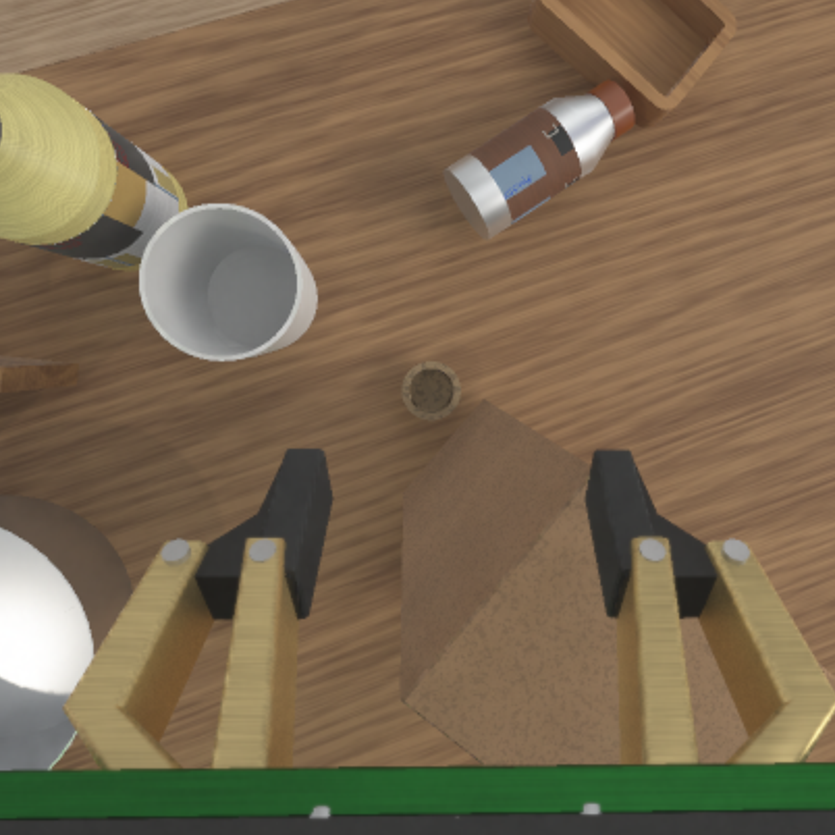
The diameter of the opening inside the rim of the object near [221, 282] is 66 mm.
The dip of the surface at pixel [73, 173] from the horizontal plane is 57 deg.
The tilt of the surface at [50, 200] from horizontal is 57 deg.
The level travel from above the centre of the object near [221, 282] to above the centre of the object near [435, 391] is 110 mm.
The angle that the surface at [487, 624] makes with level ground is 1 deg.
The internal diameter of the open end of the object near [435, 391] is 25 mm.
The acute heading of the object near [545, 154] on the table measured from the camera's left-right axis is 35 deg.
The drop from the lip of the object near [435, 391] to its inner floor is 13 mm.
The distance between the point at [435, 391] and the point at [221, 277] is 136 mm.
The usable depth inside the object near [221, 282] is 78 mm.
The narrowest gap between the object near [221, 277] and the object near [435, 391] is 61 mm.
